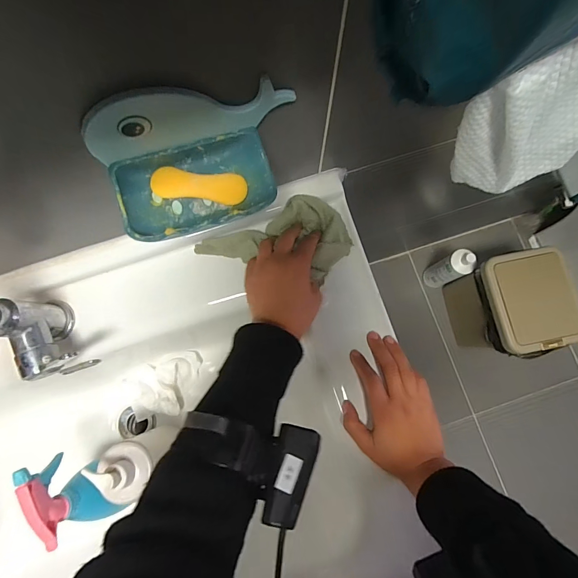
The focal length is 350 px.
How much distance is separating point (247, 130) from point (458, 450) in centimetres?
130.3

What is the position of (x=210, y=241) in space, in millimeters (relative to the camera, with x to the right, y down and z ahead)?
(-101, -62, 458)

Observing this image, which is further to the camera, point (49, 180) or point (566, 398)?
point (566, 398)

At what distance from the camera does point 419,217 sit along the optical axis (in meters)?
1.183

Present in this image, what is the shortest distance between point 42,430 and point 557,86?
73.3 cm

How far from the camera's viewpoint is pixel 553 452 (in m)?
1.276

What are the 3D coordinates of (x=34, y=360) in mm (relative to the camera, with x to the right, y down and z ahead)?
(-274, 77, 381)

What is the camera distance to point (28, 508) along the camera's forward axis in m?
0.374

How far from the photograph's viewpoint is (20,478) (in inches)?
14.92

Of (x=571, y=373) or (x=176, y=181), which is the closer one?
(x=176, y=181)

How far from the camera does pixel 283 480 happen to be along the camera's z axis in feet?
0.854

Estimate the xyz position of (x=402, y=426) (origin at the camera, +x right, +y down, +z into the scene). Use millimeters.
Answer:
(126, 152, 393)

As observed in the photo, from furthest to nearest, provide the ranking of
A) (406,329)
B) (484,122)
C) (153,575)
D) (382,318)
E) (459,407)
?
(406,329), (459,407), (382,318), (153,575), (484,122)

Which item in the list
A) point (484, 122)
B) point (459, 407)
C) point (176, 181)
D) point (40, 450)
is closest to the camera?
point (484, 122)

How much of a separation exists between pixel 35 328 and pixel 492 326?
3.278 feet

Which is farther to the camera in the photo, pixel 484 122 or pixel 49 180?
pixel 49 180

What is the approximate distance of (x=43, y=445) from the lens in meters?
0.562

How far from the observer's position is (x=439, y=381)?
4.203 ft

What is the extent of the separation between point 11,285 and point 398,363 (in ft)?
1.590

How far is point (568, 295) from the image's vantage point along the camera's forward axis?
34.77 inches

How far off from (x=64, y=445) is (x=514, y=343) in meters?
1.006

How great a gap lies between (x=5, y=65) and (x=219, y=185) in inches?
19.94

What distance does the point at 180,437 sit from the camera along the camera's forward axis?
0.281 metres
